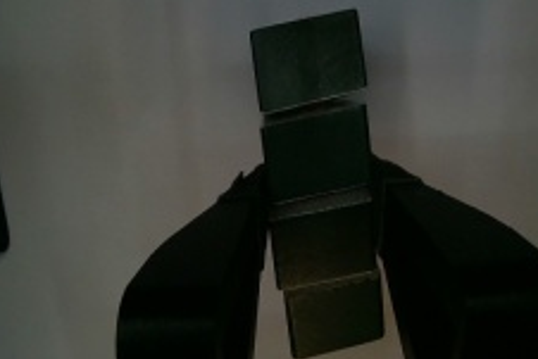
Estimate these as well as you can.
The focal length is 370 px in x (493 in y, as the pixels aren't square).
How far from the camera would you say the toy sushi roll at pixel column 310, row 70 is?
~11.9 centimeters

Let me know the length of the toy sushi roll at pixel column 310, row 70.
~3.5 centimeters

